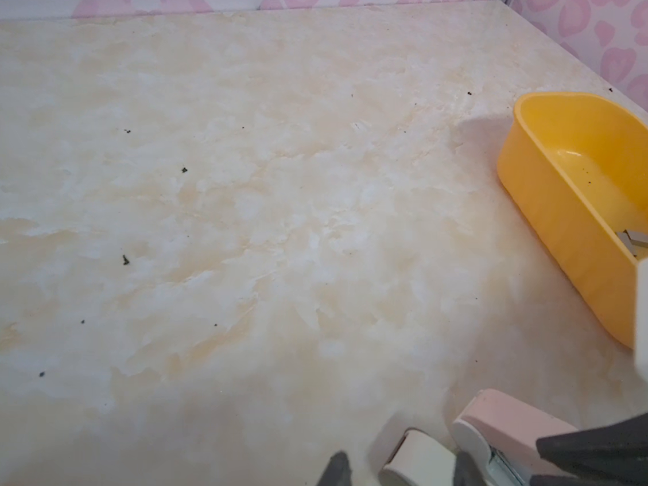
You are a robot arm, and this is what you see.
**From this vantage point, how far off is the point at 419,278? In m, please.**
It's roughly 0.280 m from the lens.

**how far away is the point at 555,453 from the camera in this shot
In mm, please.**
It's about 139 mm away.

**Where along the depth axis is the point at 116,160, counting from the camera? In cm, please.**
That's 31.6 cm.

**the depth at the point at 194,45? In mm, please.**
Its depth is about 422 mm.

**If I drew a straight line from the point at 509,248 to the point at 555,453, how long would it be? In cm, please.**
Somewhere around 19.6 cm.

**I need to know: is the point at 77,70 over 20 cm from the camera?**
Yes

